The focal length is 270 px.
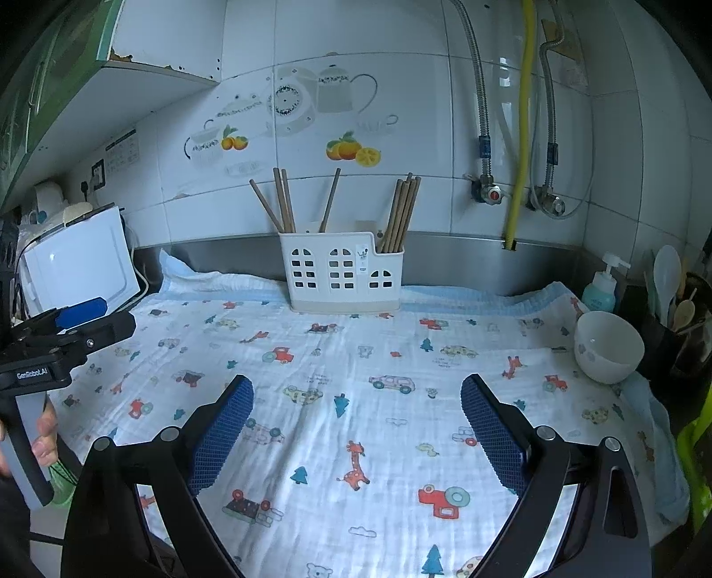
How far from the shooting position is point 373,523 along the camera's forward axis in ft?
0.561

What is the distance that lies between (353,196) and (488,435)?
0.473m

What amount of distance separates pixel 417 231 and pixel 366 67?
33.5 centimetres

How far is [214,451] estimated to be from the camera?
0.236ft

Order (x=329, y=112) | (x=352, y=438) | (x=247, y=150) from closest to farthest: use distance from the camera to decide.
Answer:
(x=352, y=438) → (x=329, y=112) → (x=247, y=150)

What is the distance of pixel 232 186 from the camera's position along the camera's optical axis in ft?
1.623

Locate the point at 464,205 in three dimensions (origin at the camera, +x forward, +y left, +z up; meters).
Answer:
(0.462, -0.204, 0.182)

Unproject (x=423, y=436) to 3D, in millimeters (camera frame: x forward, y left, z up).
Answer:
(249, -69, -136)

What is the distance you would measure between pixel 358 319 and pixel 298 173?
0.296 metres

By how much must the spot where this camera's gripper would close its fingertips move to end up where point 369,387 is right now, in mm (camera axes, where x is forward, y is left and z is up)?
(185, -16, -65)

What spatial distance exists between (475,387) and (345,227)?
15.34 inches

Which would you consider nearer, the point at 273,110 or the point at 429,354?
the point at 429,354

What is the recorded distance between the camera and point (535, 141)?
0.352 metres

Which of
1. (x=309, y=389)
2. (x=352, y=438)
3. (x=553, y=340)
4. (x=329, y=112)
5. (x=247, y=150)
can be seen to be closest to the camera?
(x=352, y=438)

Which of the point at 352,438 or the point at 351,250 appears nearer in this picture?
the point at 352,438

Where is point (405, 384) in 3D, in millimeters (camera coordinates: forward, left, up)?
(315, -61, -99)

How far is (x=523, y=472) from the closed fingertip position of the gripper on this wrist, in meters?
0.088

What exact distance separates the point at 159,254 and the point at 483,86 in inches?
31.94

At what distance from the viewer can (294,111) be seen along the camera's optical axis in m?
0.411

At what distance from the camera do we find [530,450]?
6.1 cm

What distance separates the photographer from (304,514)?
17.8cm

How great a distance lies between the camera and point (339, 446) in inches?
9.59

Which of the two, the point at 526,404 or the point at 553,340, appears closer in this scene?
the point at 526,404

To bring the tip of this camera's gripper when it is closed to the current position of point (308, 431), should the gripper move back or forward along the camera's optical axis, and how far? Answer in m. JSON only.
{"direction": "forward", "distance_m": 0.128}

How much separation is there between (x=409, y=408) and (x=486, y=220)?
1.257 ft

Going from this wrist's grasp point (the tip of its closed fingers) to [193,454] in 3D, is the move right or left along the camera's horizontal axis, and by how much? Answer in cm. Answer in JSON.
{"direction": "left", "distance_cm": 4.8}

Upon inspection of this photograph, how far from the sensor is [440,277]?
510 millimetres
